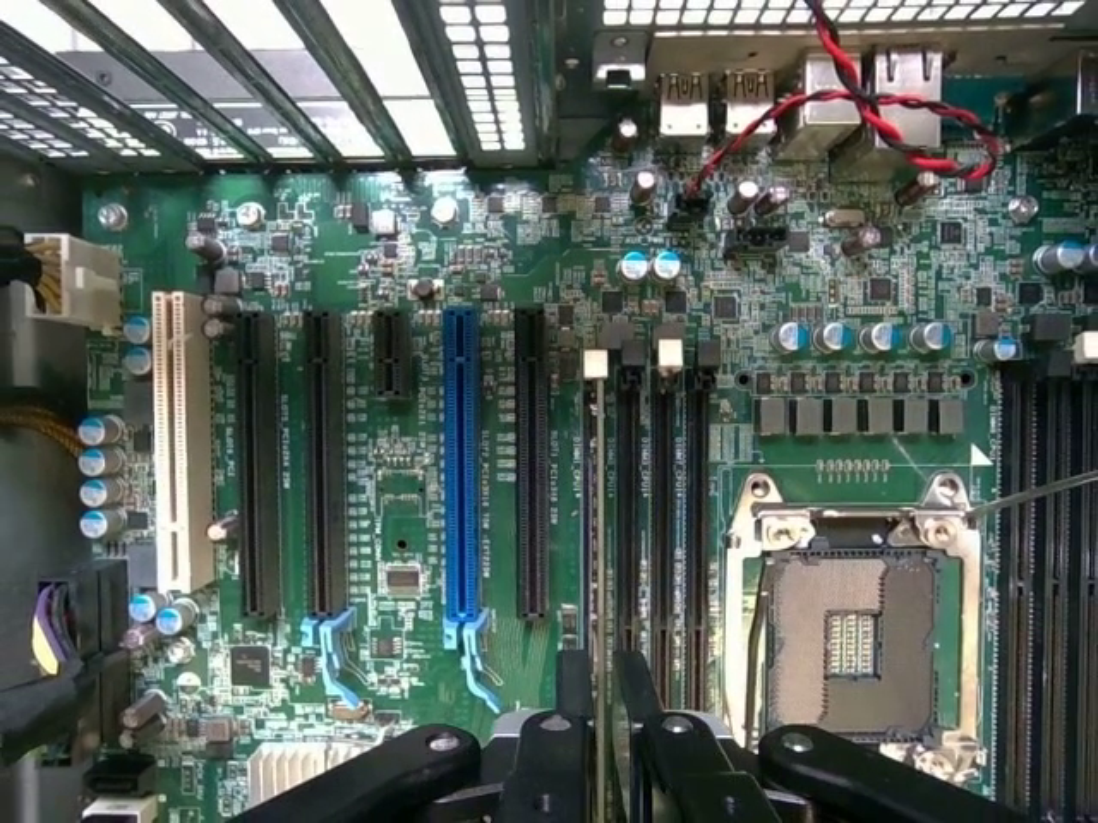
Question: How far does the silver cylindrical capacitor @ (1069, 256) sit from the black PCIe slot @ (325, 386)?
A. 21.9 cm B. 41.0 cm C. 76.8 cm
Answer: A

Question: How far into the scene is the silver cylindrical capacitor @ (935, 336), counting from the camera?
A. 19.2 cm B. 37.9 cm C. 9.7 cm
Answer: A

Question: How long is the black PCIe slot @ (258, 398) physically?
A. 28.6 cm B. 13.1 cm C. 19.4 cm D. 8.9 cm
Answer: D

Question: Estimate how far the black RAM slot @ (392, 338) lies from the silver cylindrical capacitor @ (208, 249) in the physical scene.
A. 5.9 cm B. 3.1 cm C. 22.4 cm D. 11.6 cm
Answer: A

